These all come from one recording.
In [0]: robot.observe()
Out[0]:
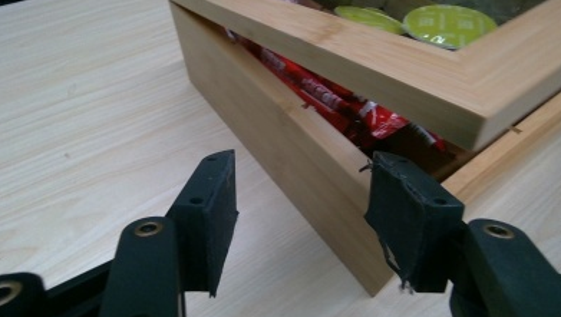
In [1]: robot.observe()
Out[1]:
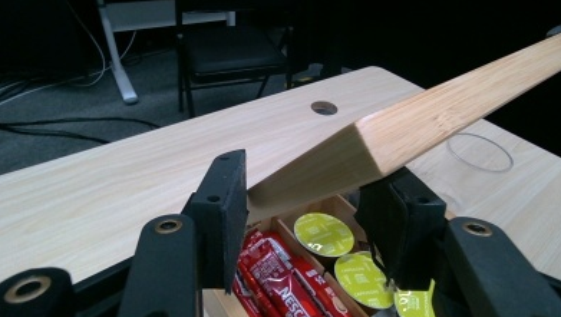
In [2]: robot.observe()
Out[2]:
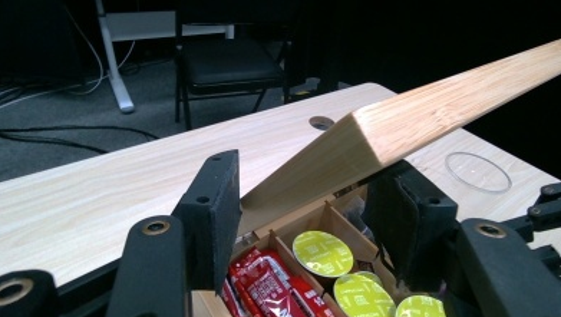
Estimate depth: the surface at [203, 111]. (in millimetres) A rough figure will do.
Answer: 1761 millimeters
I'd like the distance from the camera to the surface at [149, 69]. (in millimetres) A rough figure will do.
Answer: 2132 millimeters
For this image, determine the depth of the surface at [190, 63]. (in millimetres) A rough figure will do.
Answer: 1225 millimeters
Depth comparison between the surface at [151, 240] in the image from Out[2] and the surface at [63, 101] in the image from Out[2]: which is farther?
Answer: the surface at [63, 101] in the image from Out[2]
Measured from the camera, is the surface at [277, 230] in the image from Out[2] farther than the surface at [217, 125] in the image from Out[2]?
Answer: no
